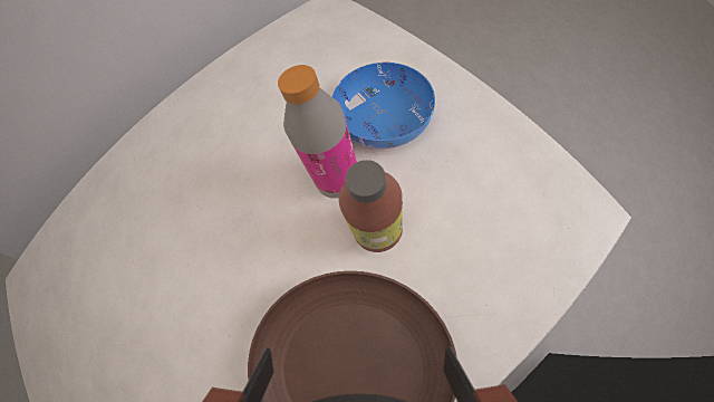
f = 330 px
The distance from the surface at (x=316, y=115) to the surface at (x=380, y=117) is 7 inches.
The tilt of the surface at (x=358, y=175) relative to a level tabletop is 0°.
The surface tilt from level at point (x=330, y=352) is 0°.
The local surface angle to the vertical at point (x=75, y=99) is 0°.
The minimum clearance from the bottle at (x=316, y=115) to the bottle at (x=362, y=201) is 1 inch.
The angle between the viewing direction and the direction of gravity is 24°.
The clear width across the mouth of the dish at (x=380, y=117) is 5 inches.
